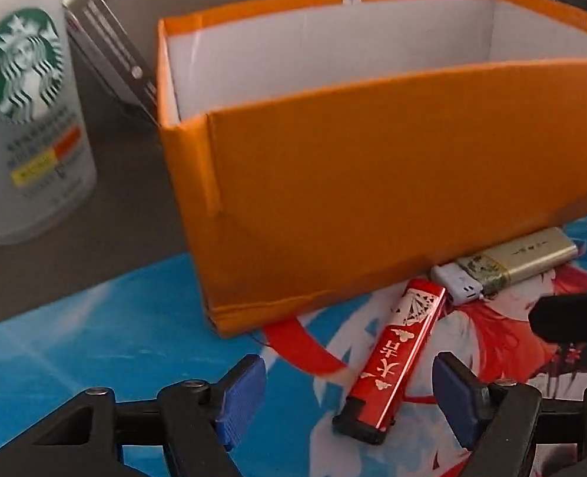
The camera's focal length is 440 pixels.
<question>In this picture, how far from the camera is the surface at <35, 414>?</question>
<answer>17.2 cm</answer>
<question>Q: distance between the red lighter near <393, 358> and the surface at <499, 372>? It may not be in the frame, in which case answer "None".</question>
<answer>4.7 cm</answer>
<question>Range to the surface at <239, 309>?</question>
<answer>18.4 cm</answer>
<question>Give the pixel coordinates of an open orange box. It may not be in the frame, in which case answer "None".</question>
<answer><410, 156></answer>
